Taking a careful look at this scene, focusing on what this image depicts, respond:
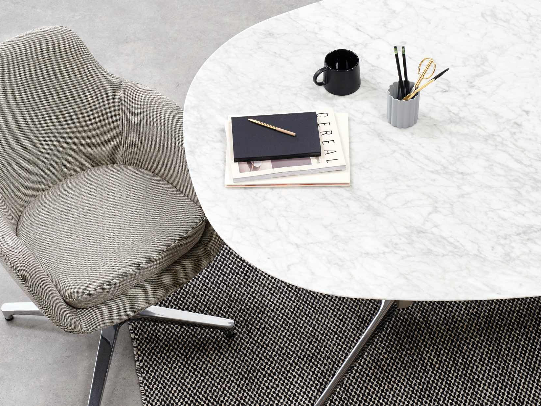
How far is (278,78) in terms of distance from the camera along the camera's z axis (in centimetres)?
178

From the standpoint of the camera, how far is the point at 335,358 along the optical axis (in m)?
2.07

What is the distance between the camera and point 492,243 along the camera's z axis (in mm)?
1407

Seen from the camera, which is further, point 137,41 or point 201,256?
point 137,41

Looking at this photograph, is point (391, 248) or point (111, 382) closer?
point (391, 248)

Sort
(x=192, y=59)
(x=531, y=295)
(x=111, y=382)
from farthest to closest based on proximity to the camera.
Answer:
(x=192, y=59) → (x=111, y=382) → (x=531, y=295)

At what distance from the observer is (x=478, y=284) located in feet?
4.40

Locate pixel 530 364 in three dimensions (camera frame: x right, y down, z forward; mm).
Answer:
(729, 452, 2030)

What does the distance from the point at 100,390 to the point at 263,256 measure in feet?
2.73

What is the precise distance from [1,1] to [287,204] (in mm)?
2444

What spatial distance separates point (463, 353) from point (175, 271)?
867 mm

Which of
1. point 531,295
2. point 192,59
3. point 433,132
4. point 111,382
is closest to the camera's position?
point 531,295

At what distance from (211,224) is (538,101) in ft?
2.65

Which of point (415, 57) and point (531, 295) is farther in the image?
point (415, 57)

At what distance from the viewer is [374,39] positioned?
185cm

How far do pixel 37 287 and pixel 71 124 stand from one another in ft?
1.75

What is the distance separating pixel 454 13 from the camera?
1.93m

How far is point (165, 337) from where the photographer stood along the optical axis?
2.14 m

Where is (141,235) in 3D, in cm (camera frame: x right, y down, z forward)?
(-32, 8, 181)

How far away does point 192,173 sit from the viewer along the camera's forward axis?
1.58 m

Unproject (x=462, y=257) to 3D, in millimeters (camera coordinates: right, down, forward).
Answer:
(367, 104, 1388)

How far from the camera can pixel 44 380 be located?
6.88 ft

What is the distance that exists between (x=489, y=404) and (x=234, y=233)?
971mm
